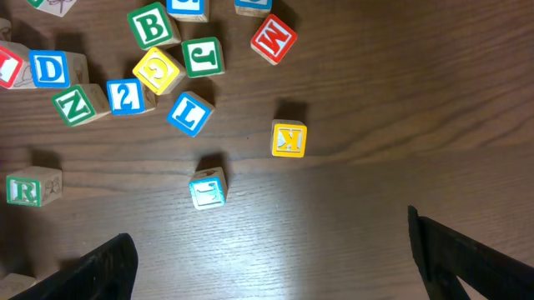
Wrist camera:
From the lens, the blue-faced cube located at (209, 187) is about 0.26 m away.
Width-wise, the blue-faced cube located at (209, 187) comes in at 0.03 m.
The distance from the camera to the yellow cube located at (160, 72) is 0.23 m.
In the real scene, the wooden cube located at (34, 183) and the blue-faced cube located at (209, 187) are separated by 0.16 m, point to point.
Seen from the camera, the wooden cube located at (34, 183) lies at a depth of 0.25 m.
